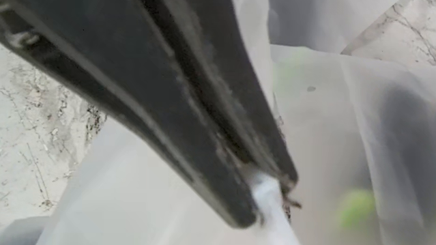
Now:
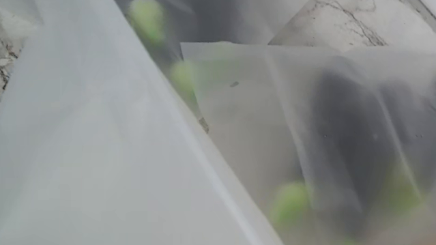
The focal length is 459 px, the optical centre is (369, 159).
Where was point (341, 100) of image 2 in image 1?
[410, 115]
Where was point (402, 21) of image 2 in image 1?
out of view
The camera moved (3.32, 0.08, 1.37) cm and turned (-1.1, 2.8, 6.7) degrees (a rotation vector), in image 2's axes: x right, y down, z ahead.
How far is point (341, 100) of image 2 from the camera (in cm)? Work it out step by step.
Same point in image 1: (410, 115)
Lens distortion: small, but non-square pixels can throw off triangulation
Estimated depth ≈ 37.2 cm
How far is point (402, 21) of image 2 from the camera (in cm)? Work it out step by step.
Same point in image 1: out of view, so can't triangulate
Estimated depth ≈ 51.4 cm
